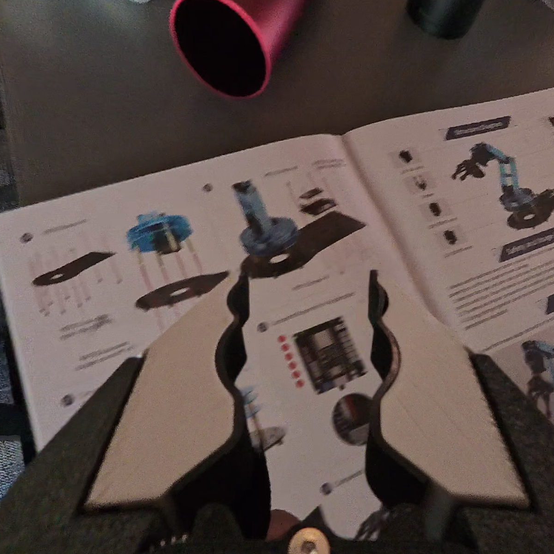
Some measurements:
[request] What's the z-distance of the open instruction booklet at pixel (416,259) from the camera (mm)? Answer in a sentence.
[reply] The open instruction booklet at pixel (416,259) sits 223 millimeters from the camera.
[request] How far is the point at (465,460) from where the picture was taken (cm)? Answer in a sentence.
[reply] The point at (465,460) is at a depth of 6.2 centimeters.
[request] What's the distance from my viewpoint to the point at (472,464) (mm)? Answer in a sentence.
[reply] From where the picture was taken, the point at (472,464) is about 61 millimeters away.
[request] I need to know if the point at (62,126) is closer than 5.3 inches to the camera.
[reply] No.
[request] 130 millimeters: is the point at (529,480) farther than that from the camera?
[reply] No.
